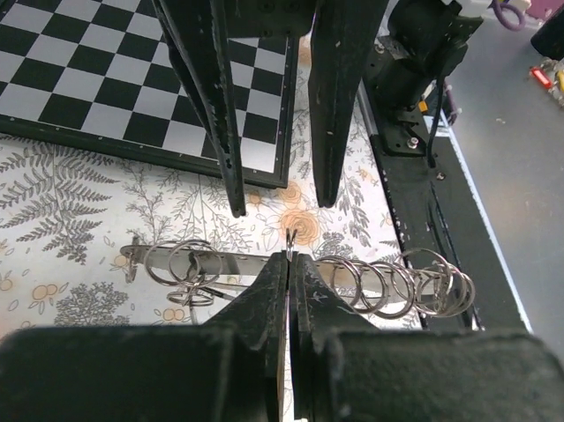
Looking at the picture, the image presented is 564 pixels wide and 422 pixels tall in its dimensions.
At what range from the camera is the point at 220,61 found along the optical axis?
0.113 meters

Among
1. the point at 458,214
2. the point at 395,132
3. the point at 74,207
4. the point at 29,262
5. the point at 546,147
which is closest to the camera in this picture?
the point at 29,262

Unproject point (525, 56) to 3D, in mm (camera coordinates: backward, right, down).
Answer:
(-675, 449, -285)

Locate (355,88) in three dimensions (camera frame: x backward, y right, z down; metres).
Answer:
(-0.121, 0.024, -0.039)

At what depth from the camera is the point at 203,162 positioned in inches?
14.31

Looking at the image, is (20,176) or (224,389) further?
(20,176)

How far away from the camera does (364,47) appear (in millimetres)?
115

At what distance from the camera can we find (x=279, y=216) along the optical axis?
1.244 feet

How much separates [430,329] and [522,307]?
12.2cm

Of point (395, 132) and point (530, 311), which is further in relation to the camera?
point (395, 132)

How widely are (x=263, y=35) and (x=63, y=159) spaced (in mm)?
269

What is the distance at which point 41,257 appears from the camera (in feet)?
1.004

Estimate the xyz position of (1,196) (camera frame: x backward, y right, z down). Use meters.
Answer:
(-0.322, -0.232, -0.012)

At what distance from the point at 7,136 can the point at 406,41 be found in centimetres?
40.8

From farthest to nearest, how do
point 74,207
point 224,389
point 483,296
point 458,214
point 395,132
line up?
point 395,132 > point 458,214 > point 483,296 > point 74,207 > point 224,389

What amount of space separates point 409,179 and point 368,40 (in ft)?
1.172

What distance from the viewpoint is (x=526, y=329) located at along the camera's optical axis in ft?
1.251

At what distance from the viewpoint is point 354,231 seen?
1.289 feet

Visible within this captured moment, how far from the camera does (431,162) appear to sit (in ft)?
1.500

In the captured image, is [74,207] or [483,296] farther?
[483,296]

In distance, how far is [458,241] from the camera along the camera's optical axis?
417 millimetres

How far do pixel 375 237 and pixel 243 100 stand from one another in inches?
8.06

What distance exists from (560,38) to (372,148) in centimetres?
50.4
